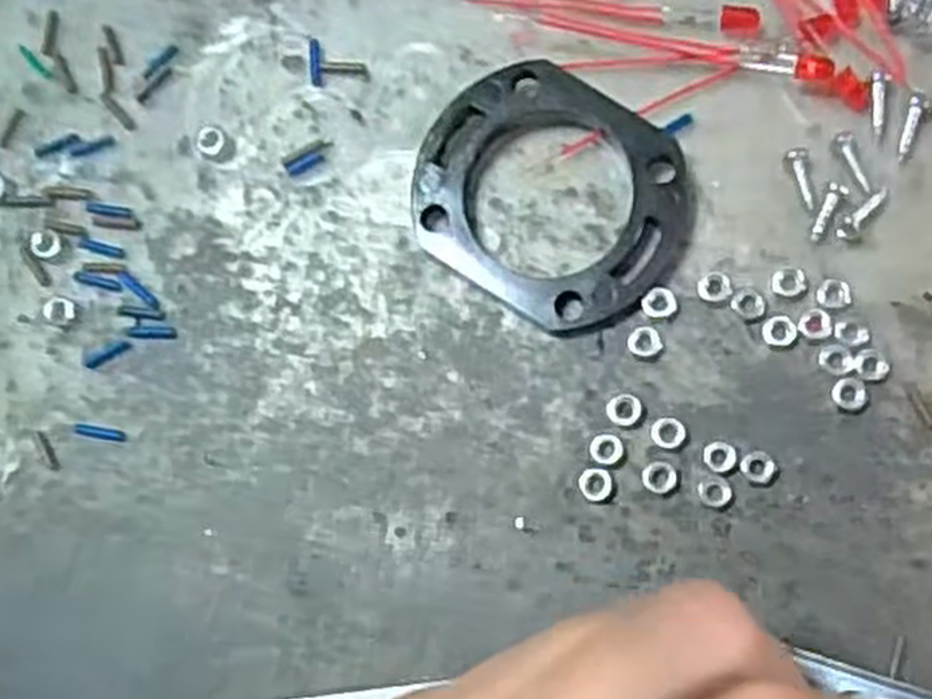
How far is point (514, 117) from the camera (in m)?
0.213
